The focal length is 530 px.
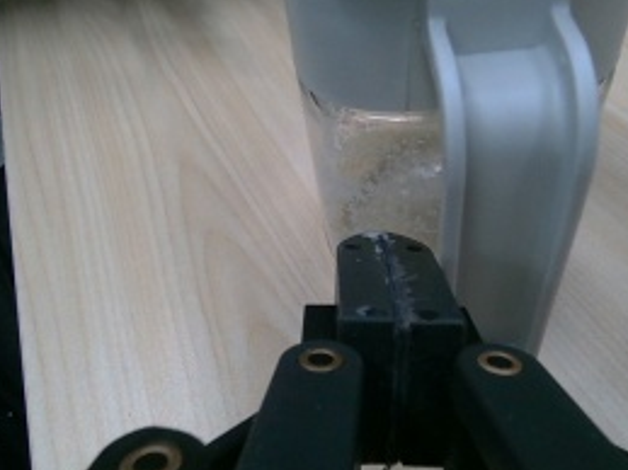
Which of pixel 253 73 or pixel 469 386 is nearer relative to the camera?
pixel 469 386

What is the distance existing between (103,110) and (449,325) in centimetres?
21.9

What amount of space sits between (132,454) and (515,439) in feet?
0.14

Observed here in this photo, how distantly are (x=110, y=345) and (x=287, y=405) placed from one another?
118 mm

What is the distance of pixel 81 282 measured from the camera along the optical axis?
0.18 m

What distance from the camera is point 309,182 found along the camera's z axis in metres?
0.20

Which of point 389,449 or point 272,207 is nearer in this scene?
point 389,449

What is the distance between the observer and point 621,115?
0.654 ft

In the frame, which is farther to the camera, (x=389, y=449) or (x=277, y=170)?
(x=277, y=170)

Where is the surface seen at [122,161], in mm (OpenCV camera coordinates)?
(-79, -31, 220)

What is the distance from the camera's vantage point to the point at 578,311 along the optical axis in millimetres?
150

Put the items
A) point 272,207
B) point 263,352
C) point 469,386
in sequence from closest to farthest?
point 469,386 < point 263,352 < point 272,207

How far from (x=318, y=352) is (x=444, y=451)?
25mm

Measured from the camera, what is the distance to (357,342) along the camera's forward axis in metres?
0.08

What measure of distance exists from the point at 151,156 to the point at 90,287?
0.07 m

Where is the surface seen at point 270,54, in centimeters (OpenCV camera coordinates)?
(-2.1, -8.8, 25.8)

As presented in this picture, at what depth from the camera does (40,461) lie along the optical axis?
0.14m

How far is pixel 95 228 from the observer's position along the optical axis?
0.646 feet

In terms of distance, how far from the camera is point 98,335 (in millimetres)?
166

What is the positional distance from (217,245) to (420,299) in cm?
11.4

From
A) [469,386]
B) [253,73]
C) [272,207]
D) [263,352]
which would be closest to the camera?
[469,386]

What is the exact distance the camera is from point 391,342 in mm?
77

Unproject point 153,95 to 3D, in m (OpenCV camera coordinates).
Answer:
(-0.075, -0.065, 0.248)
